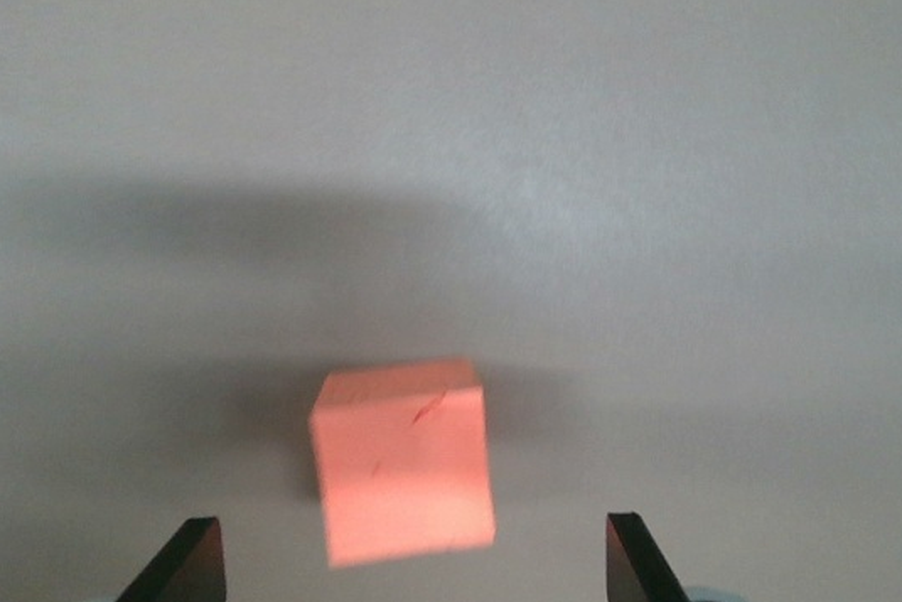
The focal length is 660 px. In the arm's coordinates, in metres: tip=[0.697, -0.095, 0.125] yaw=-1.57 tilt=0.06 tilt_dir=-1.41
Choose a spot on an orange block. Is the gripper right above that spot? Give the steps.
Orange block: pixel (405, 462)
Going straight down, the gripper lands at: (414, 434)
Offset right in the picture ≈ -0.004 m
Offset up in the picture ≈ -0.011 m
Picture right, in the arm's axes = (cos(yaw), sin(yaw)) = (cos(-1.57), sin(-1.57)) = (0.001, -1.000)
Picture up, in the arm's axes = (-sin(yaw), cos(yaw)) = (1.000, 0.001)
Move = offset right × picture right + offset up × picture up = -0.004 × (0.001, -1.000) + (-0.011) × (1.000, 0.001) = (-0.011, 0.004) m
New position = tip + move = (0.697, -0.095) + (-0.011, 0.004) = (0.686, -0.091) m
Distance to move = √((-0.011)² + 0.004²) = 0.012 m
Lined up (within 0.02 m)? 0.012 < 0.02, so yes
